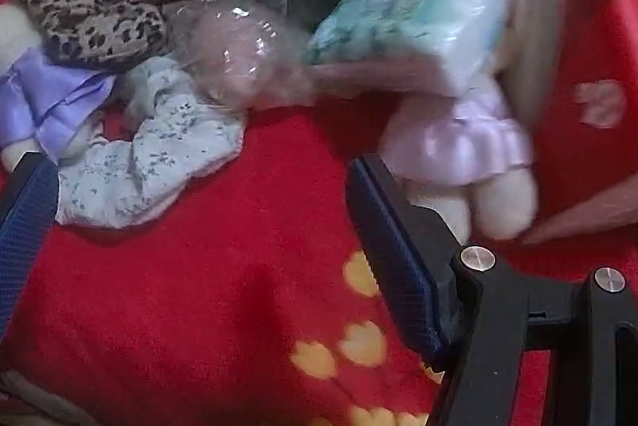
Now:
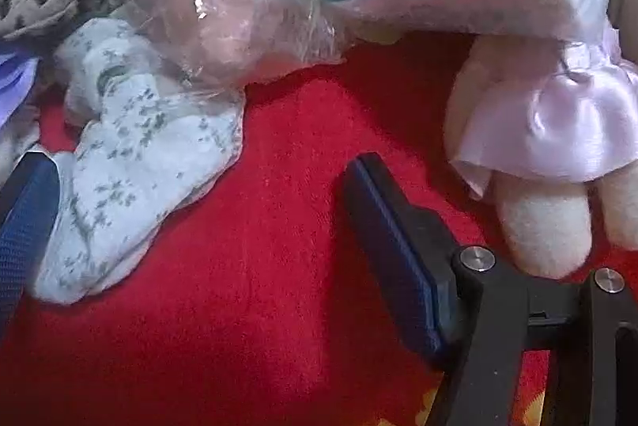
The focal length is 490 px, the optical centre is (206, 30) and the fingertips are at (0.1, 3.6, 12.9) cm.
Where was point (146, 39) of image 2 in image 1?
[188, 73]
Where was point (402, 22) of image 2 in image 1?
[352, 81]
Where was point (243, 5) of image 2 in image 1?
[253, 58]
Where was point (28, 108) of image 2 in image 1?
[100, 111]
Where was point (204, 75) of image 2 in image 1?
[223, 98]
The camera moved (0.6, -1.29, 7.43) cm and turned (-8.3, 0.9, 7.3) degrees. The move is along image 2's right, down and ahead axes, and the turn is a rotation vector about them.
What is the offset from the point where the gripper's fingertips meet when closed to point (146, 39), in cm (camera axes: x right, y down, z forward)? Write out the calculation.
Same point in image 1: (188, 73)
Lens distortion: small
Without the rotation = (188, 73) rotated by (8.3, -0.9, -7.3) degrees = (181, 4)
Disparity in x = 181 - 146 = 35 px
Pixels from centre = 181 - 206 = -25 px
Depth = (focal length * move right - pixels from centre * move ahead) / disparity = (490 * 0.6 - (-25) * 7.43) / 35 = (294 - (-185.75)) / 35 = 479.75 / 35 = 13.7 cm
Right of the camera = (x - centre x) * depth / focal length = (146 - 206) * 13.7 / 490 = -1.7 cm
Down from the camera = (y - centre y) * depth / focal length = (39 - 30) * 13.7 / 490 = 0.3 cm
From the fingertips = (right, down, depth) - fingertips = (-1.7, 0.3, 13.7) - (0.1, 3.6, 12.9) = (-1.8, -3.3, 0.8) cm
If I closed now, would that point be between the fingertips? no
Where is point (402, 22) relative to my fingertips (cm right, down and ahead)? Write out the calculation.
Same point in image 1: (352, 81)
Lens distortion: small
Without the rotation = (352, 81) rotated by (8.3, -0.9, -7.3) degrees = (344, -8)
Disparity in x = 344 - 402 = -58 px
Pixels from centre = 344 - 206 = 138 px
Depth = (focal length * move right - pixels from centre * move ahead) / disparity = (490 * 0.6 - 138 * 7.43) / (-58) = (294 - 1025.34) / (-58) = -731.34 / (-58) = 12.6 cm
Right of the camera ~ 5.4 cm
Down from the camera ~ -0.2 cm
From the fingertips = (right, down, depth) - fingertips = (5.4, -0.2, 12.6) - (0.1, 3.6, 12.9) = (5.3, -3.8, -0.3) cm
If I closed now, would that point be between the fingertips? no
